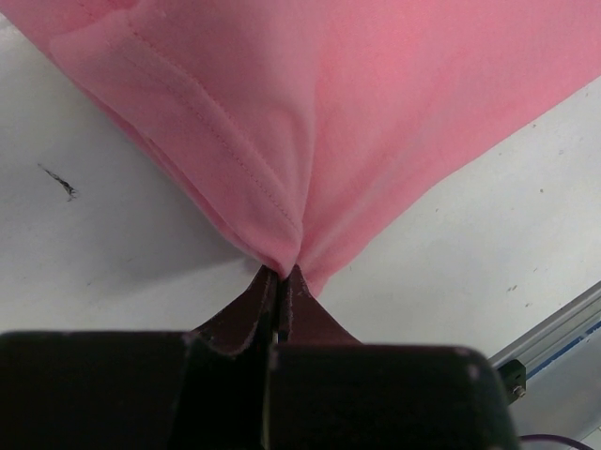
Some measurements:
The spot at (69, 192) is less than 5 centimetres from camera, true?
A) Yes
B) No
B
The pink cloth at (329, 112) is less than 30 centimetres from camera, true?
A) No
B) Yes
B
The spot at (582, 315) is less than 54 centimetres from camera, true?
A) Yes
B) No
A
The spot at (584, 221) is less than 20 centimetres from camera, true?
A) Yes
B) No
B
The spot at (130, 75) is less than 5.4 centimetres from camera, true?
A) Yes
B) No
B
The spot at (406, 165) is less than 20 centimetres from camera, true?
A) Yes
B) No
A
